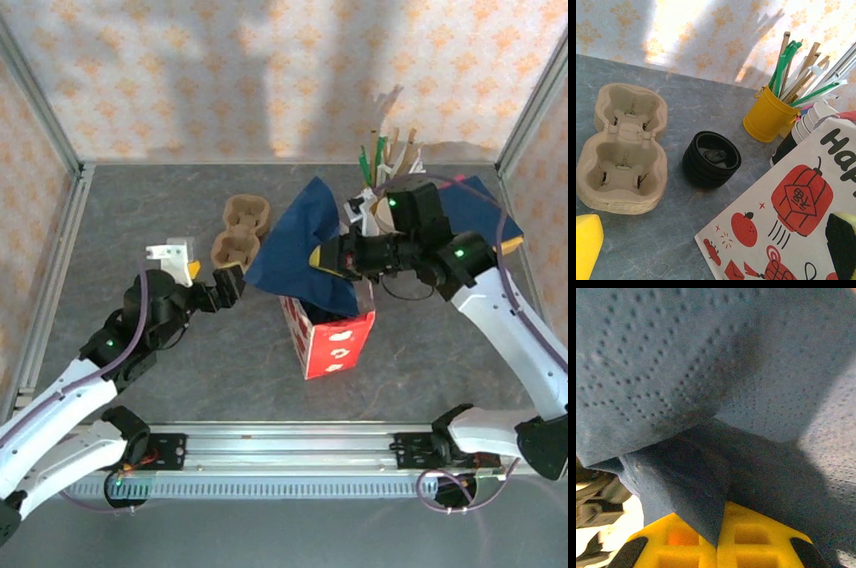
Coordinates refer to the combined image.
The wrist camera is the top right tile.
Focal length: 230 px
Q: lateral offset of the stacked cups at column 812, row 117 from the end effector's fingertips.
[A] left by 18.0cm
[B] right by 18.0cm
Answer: B
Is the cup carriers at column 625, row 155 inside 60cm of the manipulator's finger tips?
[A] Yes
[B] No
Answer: A
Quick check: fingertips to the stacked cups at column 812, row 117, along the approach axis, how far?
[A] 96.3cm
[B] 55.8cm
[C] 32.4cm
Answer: C
